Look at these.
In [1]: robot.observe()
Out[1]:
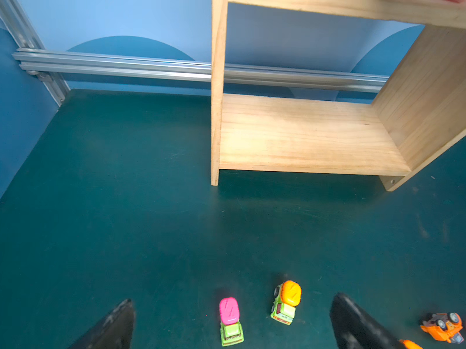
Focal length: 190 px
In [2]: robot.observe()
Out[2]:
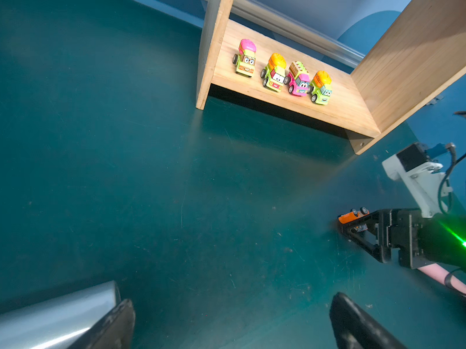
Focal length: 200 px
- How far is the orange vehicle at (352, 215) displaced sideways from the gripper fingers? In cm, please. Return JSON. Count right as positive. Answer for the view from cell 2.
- {"right_cm": 20.4}
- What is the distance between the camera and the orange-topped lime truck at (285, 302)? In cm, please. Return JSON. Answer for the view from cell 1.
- {"value_cm": 26.9}
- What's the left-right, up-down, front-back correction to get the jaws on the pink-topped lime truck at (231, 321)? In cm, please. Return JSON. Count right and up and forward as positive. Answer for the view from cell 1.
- {"right_cm": 0.2, "up_cm": -16.3, "forward_cm": 9.5}
